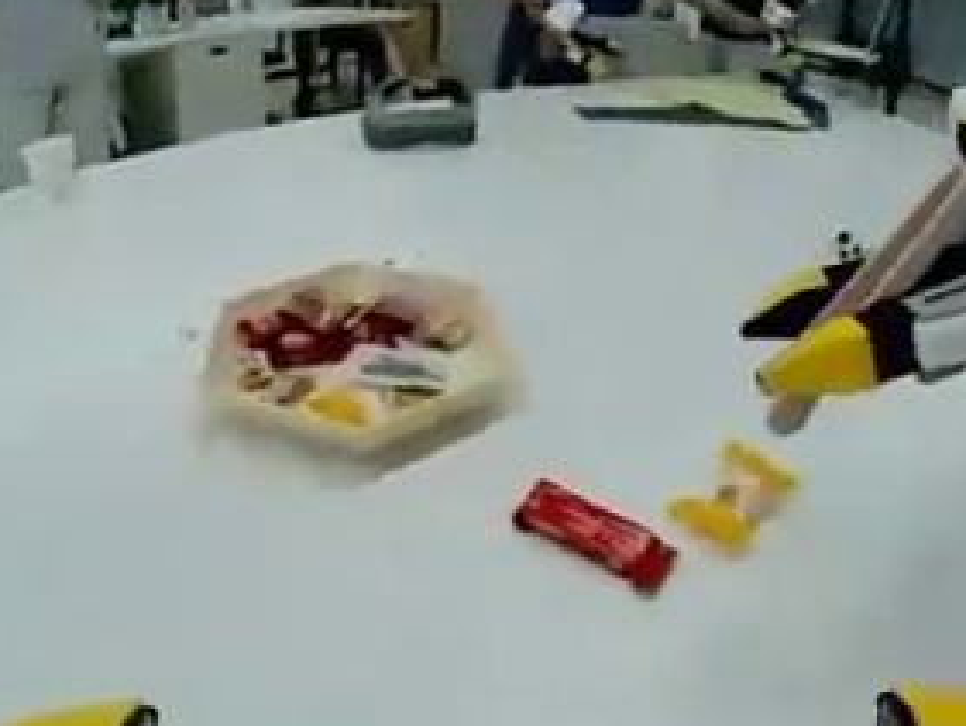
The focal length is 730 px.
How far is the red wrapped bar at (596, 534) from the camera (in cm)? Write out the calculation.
True size ≈ 8.4 cm
Edge pixels: (527, 499), (671, 573)
Size in pixels = √((671 − 527)² + (573 − 499)²) = 162 px
Depth = focal length × true size / size in pixels = 730 × 8.4 / 162 = 37.9 cm
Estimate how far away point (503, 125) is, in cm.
113.0
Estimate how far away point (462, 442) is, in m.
0.44
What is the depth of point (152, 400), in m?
0.45
